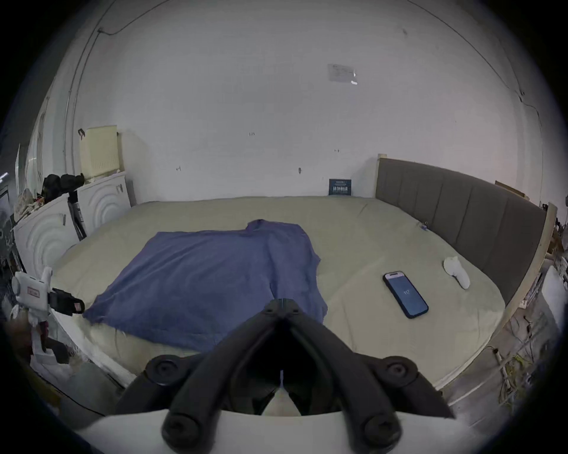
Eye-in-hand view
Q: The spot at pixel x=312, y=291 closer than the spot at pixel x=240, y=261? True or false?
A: true
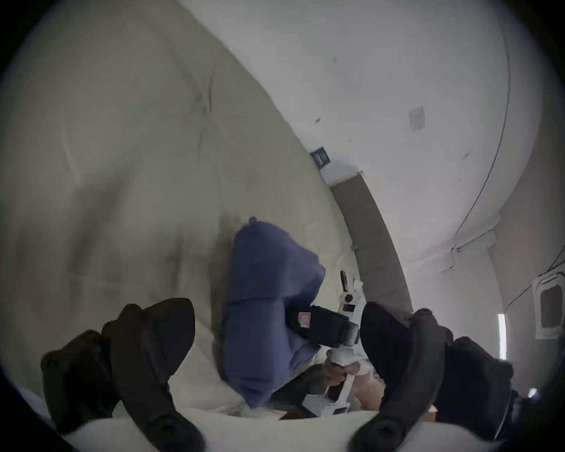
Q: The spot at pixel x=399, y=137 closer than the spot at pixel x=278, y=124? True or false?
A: false
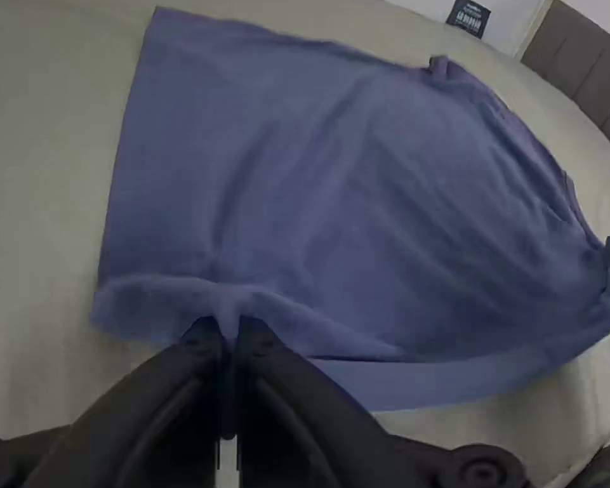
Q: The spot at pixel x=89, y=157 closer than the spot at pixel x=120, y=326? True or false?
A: false
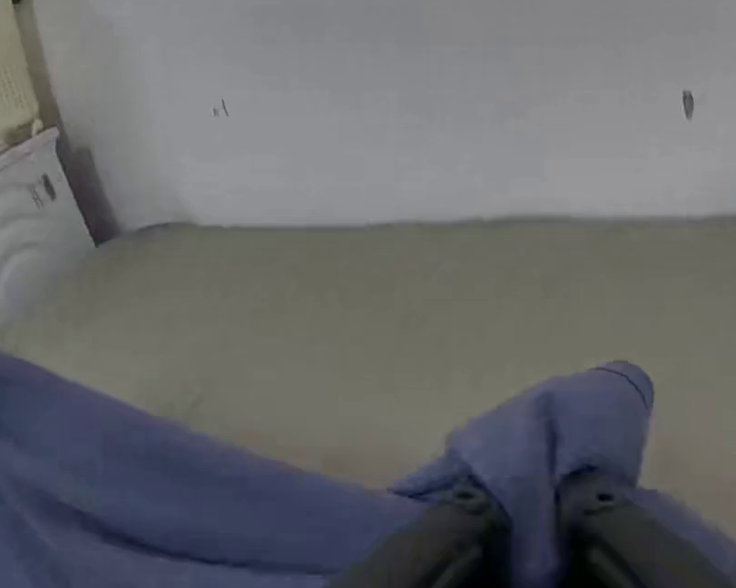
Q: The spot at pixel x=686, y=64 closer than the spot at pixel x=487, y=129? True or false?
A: true
